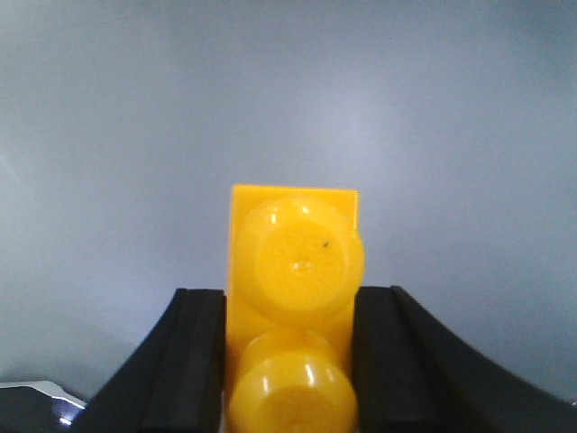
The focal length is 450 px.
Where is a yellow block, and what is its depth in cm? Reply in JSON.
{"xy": [297, 256], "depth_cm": 9.9}
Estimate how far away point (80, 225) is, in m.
1.038
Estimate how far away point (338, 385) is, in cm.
9.4
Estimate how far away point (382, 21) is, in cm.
134.3
